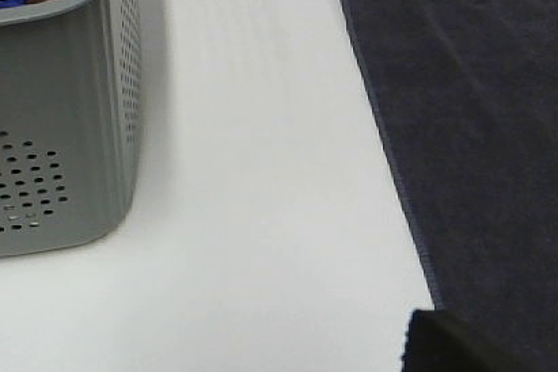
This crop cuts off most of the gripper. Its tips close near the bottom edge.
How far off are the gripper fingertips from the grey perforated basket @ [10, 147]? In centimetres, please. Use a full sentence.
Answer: The separation between the fingertips and the grey perforated basket @ [10, 147] measures 25.1 centimeters.
